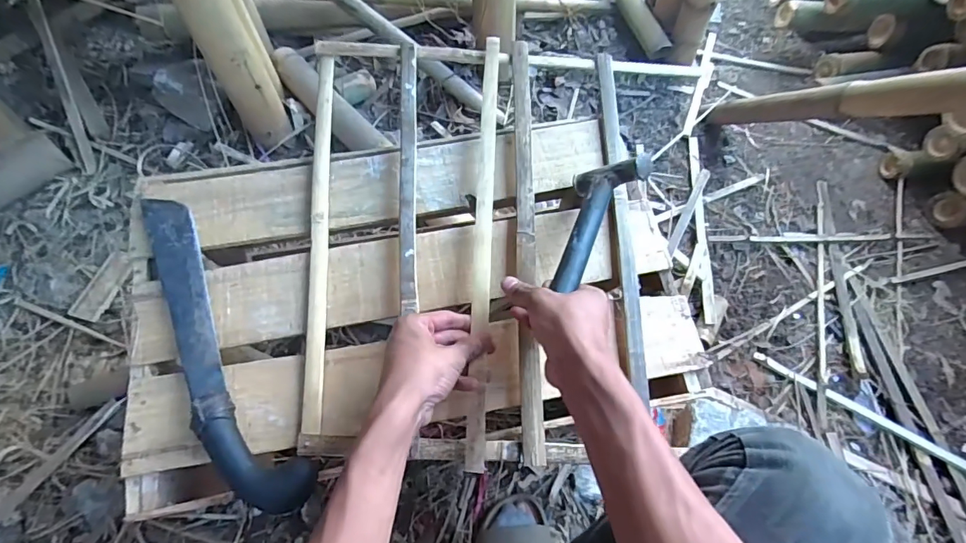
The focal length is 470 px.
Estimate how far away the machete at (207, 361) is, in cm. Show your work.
Endpoints: (141, 200), (294, 509)
Physical size ≈ 35.3 cm
Size in the image = √((294 − 141)² + (509 − 200)²) = 345 px
Depth = focal length × physical size ÷ size in the image = 470 × 35.3 ÷ 345 = 48.1 cm
